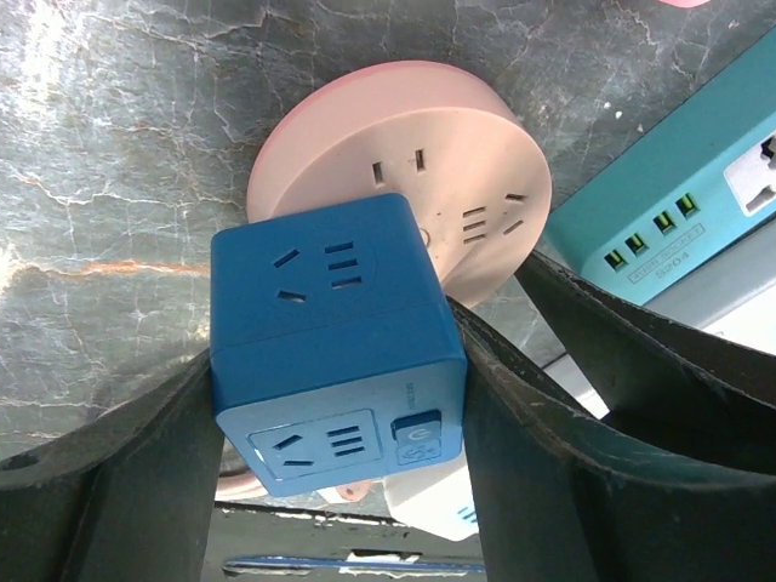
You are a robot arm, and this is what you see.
Input: Does the teal power strip near (725, 182) fail to be farther from the camera than the cube near (331, 340)?
Output: no
Input: Someone who gets it right says the teal power strip near (725, 182) is on which side of the gripper in the camera view, left or right?
Output: right
Input: Which has fewer pixel columns between it and the image's right edge: the teal power strip near (725, 182) or the cube near (331, 340)?
Output: the teal power strip
Input: Is it false that the teal power strip near (725, 182) is closer to the camera than the cube near (331, 340)?
Output: yes
Input: In a coordinate system for this image where y increases upward, would the cube near (331, 340) get a lower y value than the teal power strip near (725, 182)?
Output: yes
